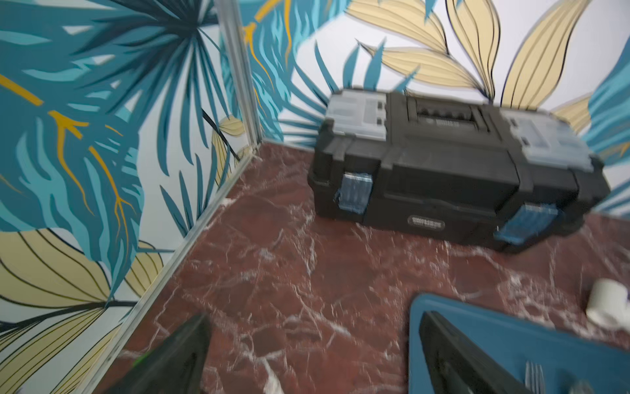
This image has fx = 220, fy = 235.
Query: how much sideways and how much vertical for the gripper to target the blue tray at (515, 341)
Measure in centimeters.
Result: 29.7 right, then 23.8 down
Query: I need the distance from the fingertips to the fork. Measure in centimeters. Number only.
Result: 40.4
Query: Is the gripper going to be short of the blue tray even after moving 30 centimetres in the direction it points? Answer yes or no.
Result: No.
